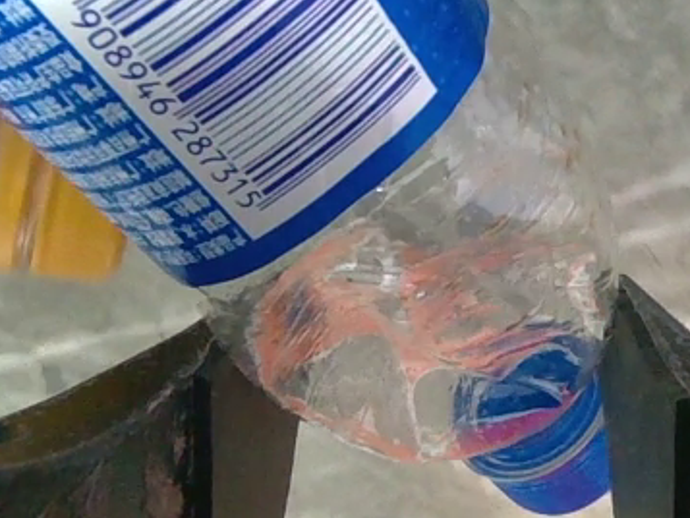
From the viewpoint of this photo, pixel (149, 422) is 8.6 cm away.
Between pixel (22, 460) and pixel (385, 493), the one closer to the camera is pixel (22, 460).
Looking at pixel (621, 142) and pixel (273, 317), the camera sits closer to pixel (273, 317).
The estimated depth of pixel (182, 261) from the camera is 9.6 cm.
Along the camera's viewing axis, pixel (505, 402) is 11.0 cm out.
